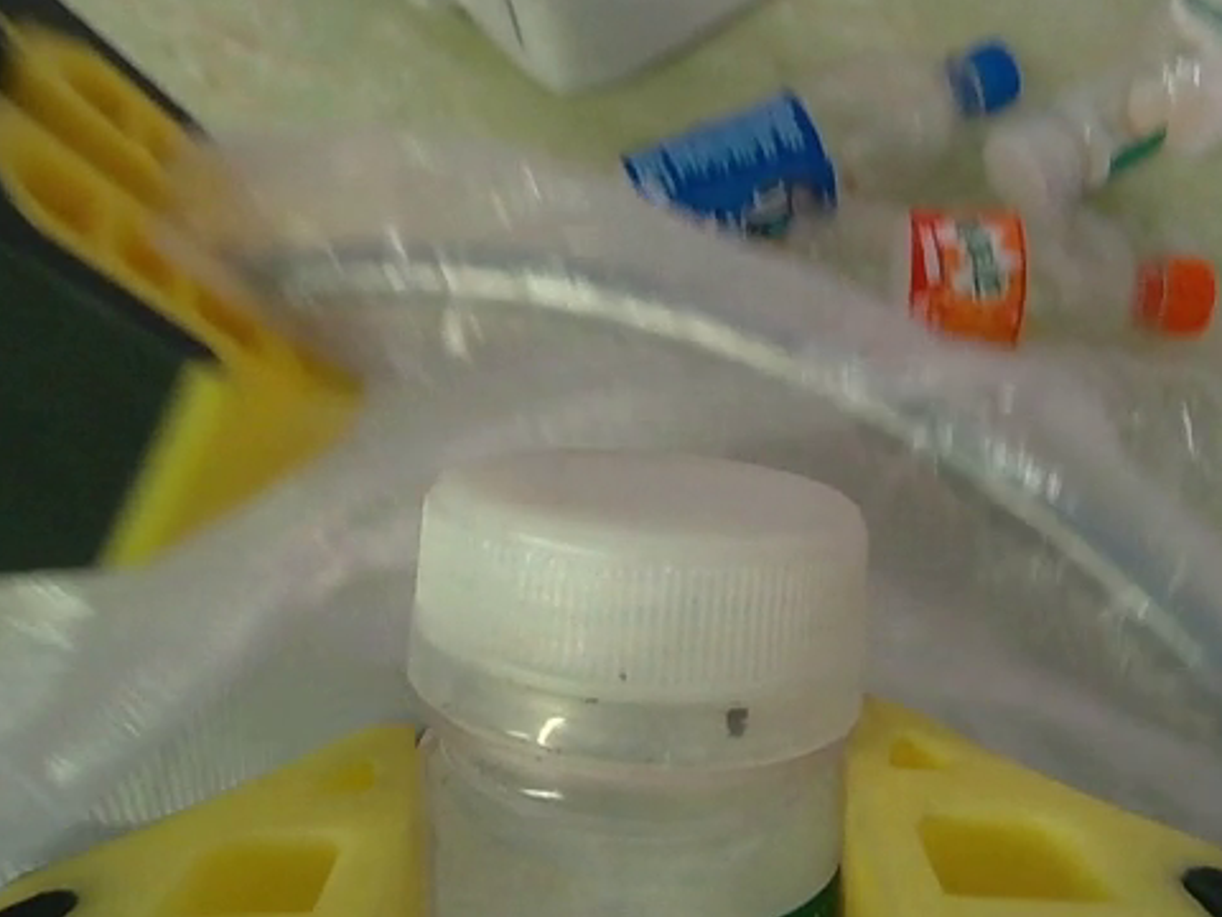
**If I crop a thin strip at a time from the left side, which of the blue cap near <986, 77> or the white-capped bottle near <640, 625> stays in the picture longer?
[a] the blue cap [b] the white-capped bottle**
a

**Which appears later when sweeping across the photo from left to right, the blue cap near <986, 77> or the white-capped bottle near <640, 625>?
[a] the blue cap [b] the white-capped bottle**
a

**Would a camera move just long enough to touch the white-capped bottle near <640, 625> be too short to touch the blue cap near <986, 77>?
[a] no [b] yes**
b

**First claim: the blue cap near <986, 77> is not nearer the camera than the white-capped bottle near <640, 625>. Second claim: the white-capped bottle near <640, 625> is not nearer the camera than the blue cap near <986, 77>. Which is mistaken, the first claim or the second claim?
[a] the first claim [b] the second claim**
b

